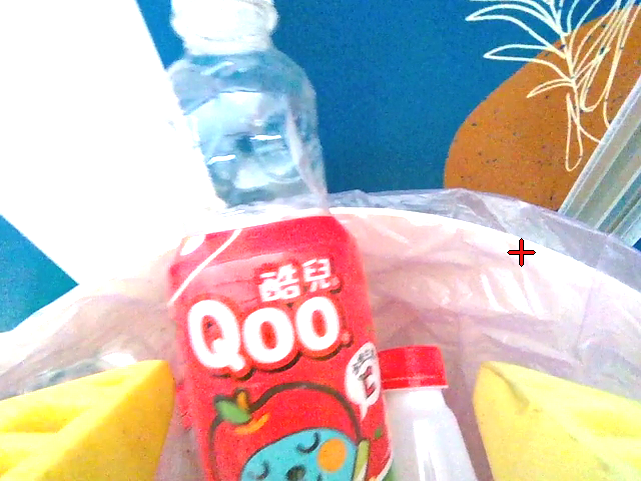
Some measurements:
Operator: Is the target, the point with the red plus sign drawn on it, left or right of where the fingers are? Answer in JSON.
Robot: {"value": "right"}
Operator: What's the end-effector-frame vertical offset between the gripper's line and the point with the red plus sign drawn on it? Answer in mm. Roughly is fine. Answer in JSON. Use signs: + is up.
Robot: {"up_mm": 10}
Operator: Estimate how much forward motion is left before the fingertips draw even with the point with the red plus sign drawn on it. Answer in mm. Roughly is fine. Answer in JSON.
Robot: {"value_mm": 47}
